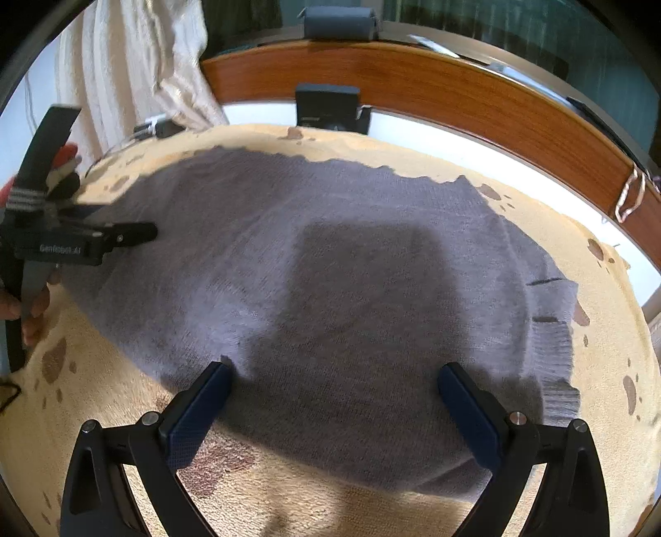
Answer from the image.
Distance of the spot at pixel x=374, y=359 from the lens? 11.3 centimeters
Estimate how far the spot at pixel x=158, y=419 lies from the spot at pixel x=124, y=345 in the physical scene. 8.2 centimeters
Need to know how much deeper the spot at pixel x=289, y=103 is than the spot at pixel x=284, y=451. 26.2 centimeters
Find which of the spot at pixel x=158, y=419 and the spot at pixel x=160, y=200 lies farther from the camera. The spot at pixel x=160, y=200
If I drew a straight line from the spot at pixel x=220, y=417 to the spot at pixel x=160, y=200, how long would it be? 19.9 centimeters
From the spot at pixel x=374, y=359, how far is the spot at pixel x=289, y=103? 43.8 centimeters
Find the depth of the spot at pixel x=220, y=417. 9.6 centimeters
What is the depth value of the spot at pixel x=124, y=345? 11.1 centimeters
